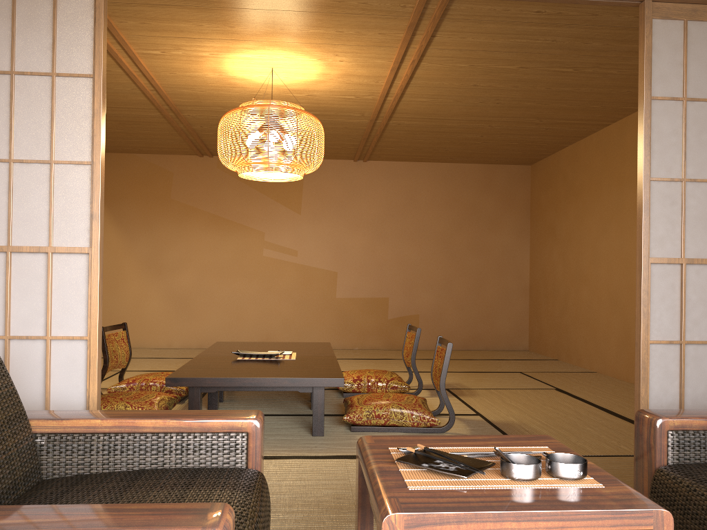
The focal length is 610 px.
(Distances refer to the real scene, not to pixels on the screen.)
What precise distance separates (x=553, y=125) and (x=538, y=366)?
257 centimetres

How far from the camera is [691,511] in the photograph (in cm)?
155

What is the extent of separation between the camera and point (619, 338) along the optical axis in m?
5.86

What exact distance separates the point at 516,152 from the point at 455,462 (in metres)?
6.61

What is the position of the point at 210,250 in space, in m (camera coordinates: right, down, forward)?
(-1.86, -0.34, 7.93)

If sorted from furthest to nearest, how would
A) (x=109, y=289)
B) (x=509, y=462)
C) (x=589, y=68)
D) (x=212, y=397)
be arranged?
(x=109, y=289) > (x=589, y=68) > (x=212, y=397) > (x=509, y=462)

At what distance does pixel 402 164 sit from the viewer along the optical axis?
813 cm

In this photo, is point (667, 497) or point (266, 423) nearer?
point (667, 497)

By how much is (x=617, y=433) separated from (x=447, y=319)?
4.45m

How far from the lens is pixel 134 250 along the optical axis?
786cm

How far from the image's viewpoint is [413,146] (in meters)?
7.22

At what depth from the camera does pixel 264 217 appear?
7986mm

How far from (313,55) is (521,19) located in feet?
4.75

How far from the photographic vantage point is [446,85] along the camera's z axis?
195 inches

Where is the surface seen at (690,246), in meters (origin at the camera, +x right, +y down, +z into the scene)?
(1.61, -0.15, 2.92)

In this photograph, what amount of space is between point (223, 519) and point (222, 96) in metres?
4.87

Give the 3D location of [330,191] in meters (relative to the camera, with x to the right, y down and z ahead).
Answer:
(-0.30, -1.13, 8.06)

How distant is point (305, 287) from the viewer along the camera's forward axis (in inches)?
316

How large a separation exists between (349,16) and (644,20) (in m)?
1.94

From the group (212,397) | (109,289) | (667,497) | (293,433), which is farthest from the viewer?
(109,289)

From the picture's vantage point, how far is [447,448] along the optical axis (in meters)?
1.51

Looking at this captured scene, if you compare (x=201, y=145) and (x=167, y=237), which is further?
(x=167, y=237)
